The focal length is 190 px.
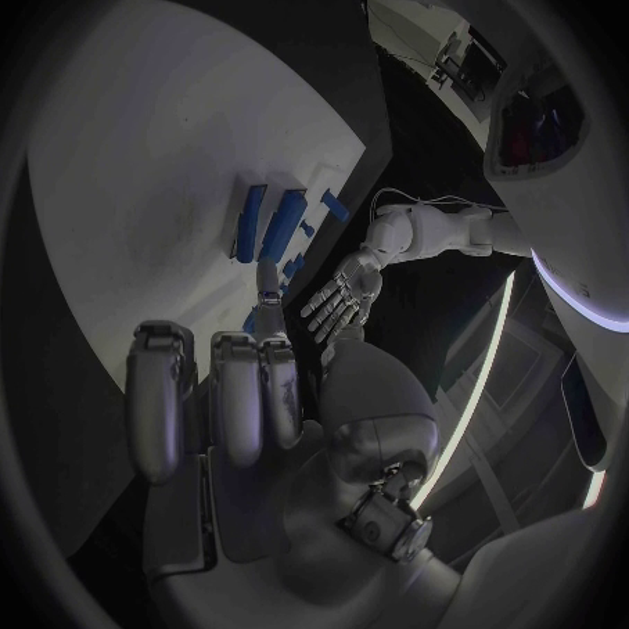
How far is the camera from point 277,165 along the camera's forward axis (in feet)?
0.443

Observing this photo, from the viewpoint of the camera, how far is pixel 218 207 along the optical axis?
0.365 ft

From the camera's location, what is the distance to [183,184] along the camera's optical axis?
0.249ft

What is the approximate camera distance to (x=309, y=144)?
0.149 m

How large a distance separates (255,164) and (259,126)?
24mm

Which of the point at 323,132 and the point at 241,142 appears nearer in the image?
the point at 241,142

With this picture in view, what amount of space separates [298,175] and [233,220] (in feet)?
0.285

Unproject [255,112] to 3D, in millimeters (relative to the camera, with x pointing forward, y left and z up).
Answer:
(82, 33, 96)

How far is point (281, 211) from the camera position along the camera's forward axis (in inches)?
5.81

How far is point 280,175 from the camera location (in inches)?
5.83

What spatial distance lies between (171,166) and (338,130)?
18.2 cm

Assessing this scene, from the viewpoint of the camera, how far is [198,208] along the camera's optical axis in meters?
0.096

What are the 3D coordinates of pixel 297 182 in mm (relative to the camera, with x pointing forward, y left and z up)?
(157, 15, 99)

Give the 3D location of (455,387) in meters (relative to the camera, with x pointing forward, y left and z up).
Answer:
(2.396, -2.218, -0.904)

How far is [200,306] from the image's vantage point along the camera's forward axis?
0.543ft

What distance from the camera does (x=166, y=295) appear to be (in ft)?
0.375

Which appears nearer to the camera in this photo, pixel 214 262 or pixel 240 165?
pixel 240 165

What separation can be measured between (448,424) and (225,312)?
3288 millimetres

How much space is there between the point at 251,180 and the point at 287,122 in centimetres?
4.6

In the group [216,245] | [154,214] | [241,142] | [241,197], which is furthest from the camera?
[216,245]

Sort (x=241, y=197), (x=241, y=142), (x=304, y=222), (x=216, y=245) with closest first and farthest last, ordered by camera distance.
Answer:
(x=241, y=142), (x=241, y=197), (x=216, y=245), (x=304, y=222)

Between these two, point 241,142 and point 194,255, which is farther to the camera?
point 194,255

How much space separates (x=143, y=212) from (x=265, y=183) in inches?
3.26
